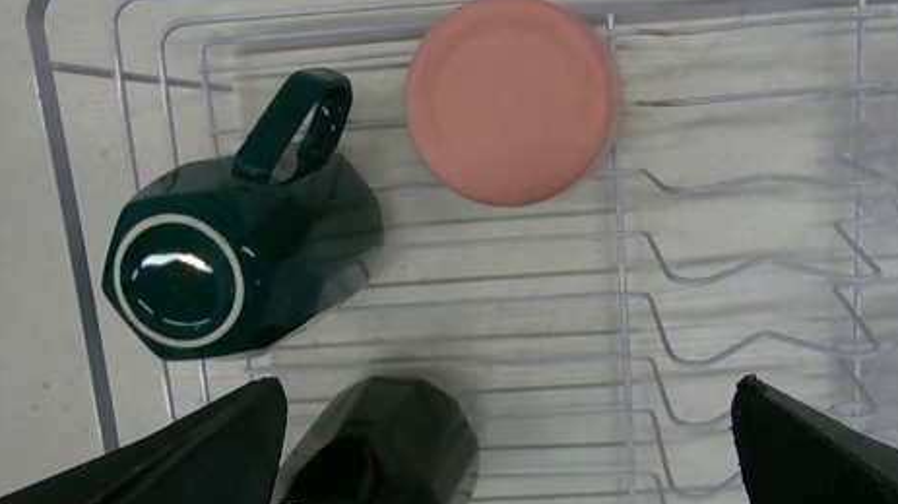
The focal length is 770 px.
> What's the lateral misalignment of the dish rack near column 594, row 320 relative to the jaws?
Right: 4.5 cm
> Does the dark teal mug appear on the left or right relative to the tool tip?
Left
> how far in front of the tool tip is the dish rack, along the approach
Roughly 14.9 cm
> Is the dark teal mug beyond where the jaws end up after a 4.4 cm advance along their pointing direction?
Yes
